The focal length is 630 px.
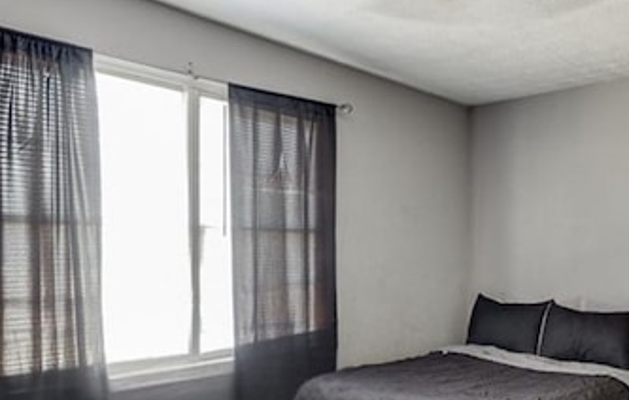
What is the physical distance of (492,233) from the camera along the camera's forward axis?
479 centimetres

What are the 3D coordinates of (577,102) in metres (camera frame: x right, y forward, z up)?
(1.88, 4.34, 0.70)

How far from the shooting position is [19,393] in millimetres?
2553

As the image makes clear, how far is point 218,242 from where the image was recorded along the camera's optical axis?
334 centimetres

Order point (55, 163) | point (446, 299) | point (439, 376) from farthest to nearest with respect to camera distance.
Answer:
point (446, 299)
point (439, 376)
point (55, 163)

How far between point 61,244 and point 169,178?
0.65 metres

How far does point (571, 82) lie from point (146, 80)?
9.16 feet

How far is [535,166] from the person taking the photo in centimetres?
455

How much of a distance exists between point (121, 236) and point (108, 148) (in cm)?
41

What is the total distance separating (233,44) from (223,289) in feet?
4.32

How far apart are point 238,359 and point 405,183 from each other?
1.81 m

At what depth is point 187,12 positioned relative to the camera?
3238 mm

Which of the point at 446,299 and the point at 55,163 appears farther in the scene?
the point at 446,299

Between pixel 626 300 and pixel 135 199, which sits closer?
pixel 135 199

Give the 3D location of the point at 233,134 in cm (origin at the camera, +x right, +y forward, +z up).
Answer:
(-42, 335, 34)

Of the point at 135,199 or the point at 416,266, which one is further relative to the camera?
the point at 416,266

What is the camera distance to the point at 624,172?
4.07m

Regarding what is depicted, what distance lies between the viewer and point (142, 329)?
3.04m

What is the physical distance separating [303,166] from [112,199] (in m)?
1.12

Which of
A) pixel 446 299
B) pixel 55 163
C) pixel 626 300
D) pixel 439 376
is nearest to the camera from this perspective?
pixel 55 163

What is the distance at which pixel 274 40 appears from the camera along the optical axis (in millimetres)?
3602

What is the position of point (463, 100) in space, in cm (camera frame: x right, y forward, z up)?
(116, 479, 77)

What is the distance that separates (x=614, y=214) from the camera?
4.10 metres
